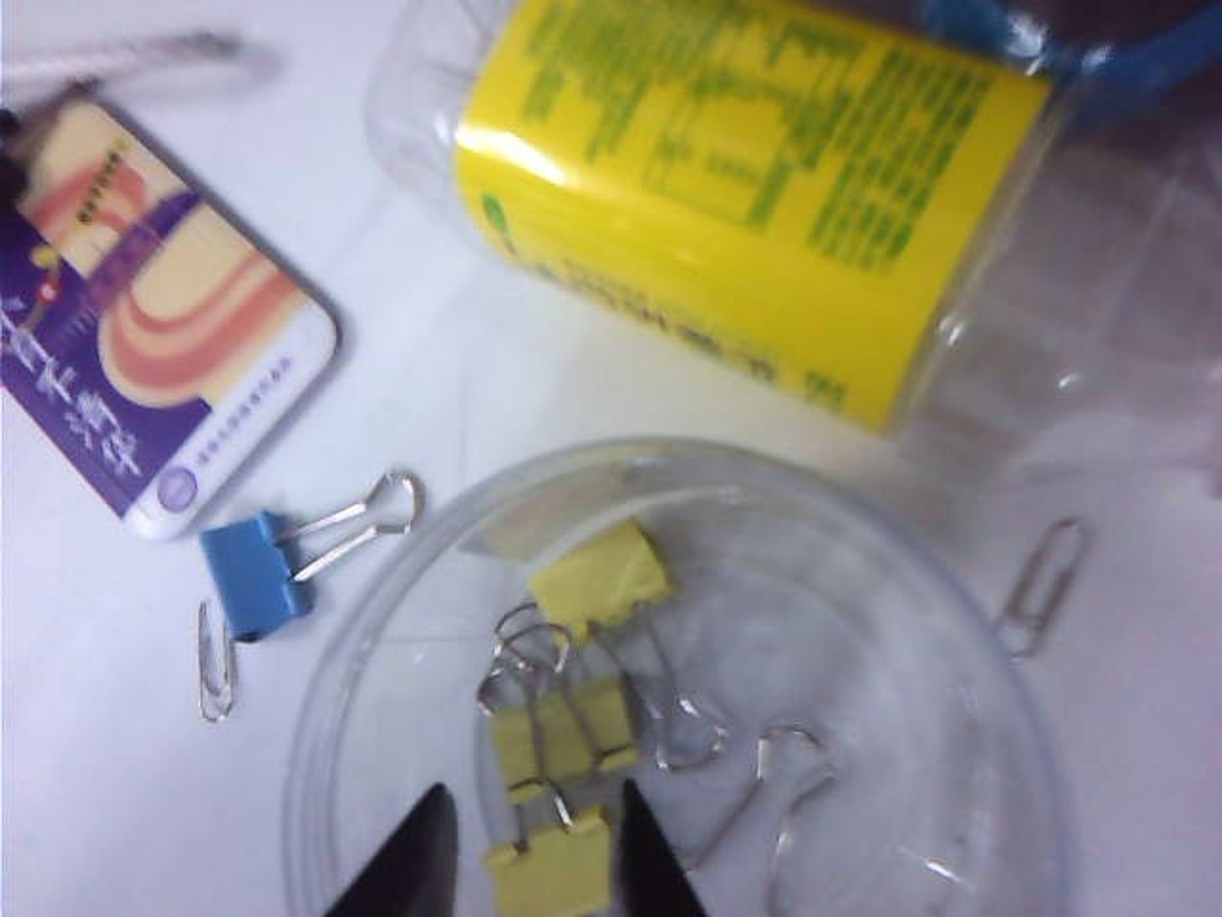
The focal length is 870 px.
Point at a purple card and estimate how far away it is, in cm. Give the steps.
Position in the image: (155, 365)
Edge pixels: (26, 410), (220, 206)
Span in pixels = √((220 - 26)² + (410 - 206)²) = 282 px
Physical span ≈ 7.0 cm
Depth = focal length × physical span / span in pixels = 870 × 7.0 / 282 = 21.6 cm
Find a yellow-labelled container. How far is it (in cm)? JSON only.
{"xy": [764, 172], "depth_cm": 13.0}
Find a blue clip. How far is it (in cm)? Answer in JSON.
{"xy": [258, 575], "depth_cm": 19.1}
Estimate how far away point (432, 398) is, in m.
0.198
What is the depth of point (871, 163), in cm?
12.6
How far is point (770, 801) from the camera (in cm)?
16.6
